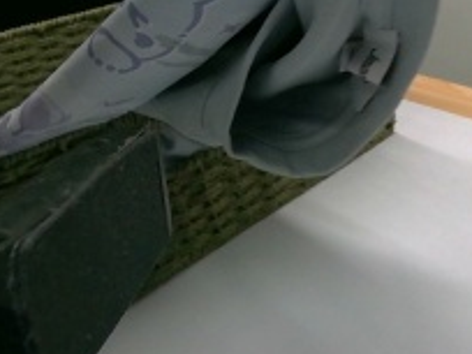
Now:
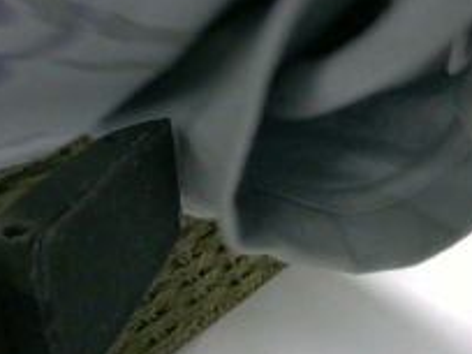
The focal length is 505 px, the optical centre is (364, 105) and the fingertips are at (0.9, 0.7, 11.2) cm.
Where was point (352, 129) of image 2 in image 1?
[296, 108]
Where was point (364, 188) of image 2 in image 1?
[301, 138]
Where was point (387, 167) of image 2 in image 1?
[314, 127]
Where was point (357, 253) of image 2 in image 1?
[294, 168]
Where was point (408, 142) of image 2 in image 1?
[327, 113]
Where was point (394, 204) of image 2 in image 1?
[316, 145]
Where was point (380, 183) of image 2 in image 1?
[310, 135]
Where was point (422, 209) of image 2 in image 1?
[330, 147]
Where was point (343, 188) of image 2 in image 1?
[289, 138]
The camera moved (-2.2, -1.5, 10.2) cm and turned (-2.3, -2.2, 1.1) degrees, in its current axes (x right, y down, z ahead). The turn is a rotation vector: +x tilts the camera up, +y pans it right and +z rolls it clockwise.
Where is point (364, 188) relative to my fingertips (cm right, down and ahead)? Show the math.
Match in image 1: (301, 138)
Lens distortion: small
Without the rotation = (301, 138) rotated by (2.3, 2.2, -1.1) degrees = (321, 119)
Shift in y = 119 - 188 = -69 px
Pixels from centre = 119 - 105 = 14 px
Depth = (focal length * move down - pixels from centre * move ahead) / shift = (505 * (-1.5) - 14 * 10.2) / (-69) = (-757.5 - 142.8) / (-69) = -900.3 / (-69) = 13.0 cm
Right of the camera = (x - centre x) * depth / focal length = (364 - 364) * 13.0 / 505 = 0.0 cm
Down from the camera = (y - centre y) * depth / focal length = (188 - 105) * 13.0 / 505 = 2.1 cm
Offset = (right, down, depth) - fingertips = (0.0, 2.1, 13.0) - (0.9, 0.7, 11.2) = (-0.9, 1.4, 1.8) cm
Between the fingers? no
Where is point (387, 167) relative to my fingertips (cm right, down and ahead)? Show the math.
Match in image 1: (314, 127)
Lens distortion: small
Without the rotation = (314, 127) rotated by (2.3, 2.2, -1.1) degrees = (334, 107)
Shift in y = 107 - 167 = -60 px
Pixels from centre = 107 - 105 = 2 px
Depth = (focal length * move down - pixels from centre * move ahead) / shift = (505 * (-1.5) - 2 * 10.2) / (-60) = (-757.5 - 20.4) / (-60) = -777.9 / (-60) = 13.0 cm
Right of the camera = (x - centre x) * depth / focal length = (387 - 364) * 13.0 / 505 = 0.6 cm
Down from the camera = (y - centre y) * depth / focal length = (167 - 105) * 13.0 / 505 = 1.6 cm
Offset = (right, down, depth) - fingertips = (0.6, 1.6, 13.0) - (0.9, 0.7, 11.2) = (-0.3, 0.9, 1.8) cm
Between the fingers? maybe
